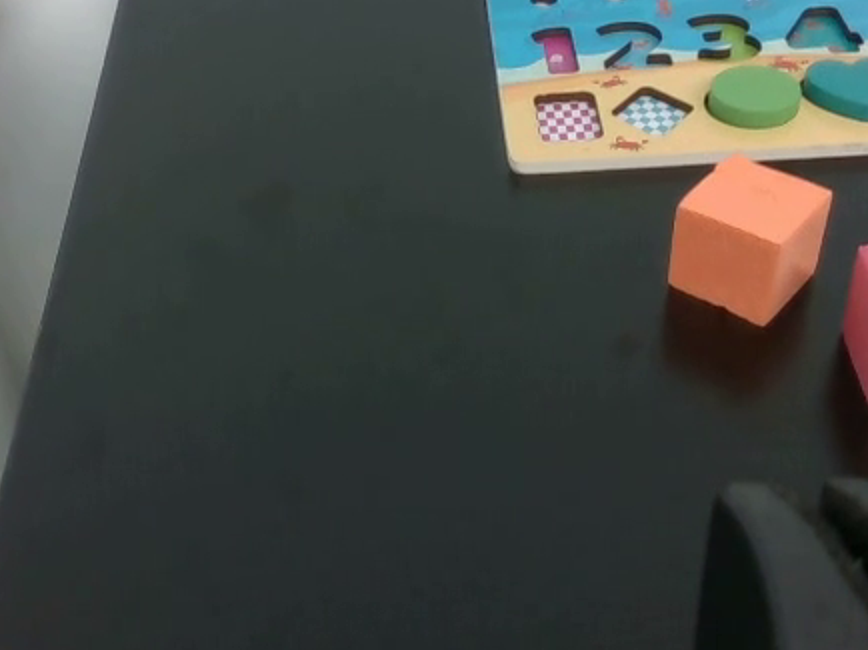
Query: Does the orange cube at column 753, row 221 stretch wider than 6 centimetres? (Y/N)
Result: N
